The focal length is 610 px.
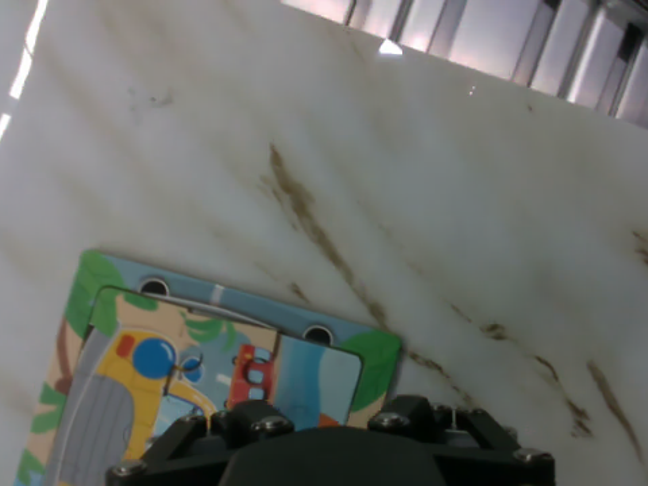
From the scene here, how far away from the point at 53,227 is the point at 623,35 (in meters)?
0.270

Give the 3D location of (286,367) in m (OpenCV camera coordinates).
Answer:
(-0.016, 0.055, 0.272)

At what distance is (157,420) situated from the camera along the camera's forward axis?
0.898 ft

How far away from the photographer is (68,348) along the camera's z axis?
0.906 ft

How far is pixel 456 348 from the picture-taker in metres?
0.273

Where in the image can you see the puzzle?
[162, 371]

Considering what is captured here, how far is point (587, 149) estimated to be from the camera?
0.270 metres

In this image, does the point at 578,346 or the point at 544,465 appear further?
the point at 578,346

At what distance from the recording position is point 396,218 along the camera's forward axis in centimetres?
27.4

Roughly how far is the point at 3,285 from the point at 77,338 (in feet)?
0.139

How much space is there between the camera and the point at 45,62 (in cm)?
27.9

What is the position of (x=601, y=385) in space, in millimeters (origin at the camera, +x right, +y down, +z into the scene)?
(124, 64, 271)

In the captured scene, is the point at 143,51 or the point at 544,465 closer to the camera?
the point at 544,465

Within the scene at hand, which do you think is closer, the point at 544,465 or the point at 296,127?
the point at 544,465

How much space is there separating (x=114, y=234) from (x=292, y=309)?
0.287ft

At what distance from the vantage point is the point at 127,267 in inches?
10.80

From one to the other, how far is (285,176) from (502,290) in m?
0.111

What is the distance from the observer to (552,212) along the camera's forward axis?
0.271 metres
